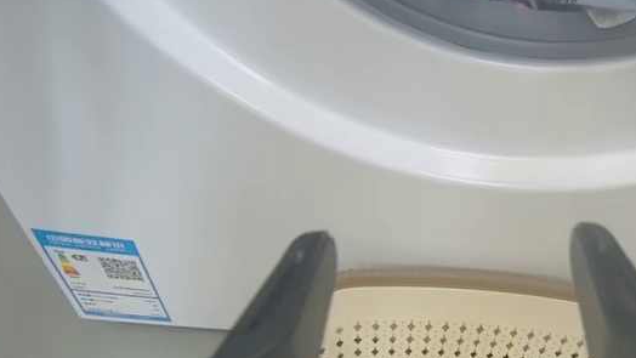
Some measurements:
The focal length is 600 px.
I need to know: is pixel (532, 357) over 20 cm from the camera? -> Yep
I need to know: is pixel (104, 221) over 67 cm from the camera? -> Nope
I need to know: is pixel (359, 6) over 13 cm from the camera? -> Yep
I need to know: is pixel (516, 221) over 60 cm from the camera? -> Nope
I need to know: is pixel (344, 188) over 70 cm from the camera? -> Nope
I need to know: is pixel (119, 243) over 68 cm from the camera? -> Nope
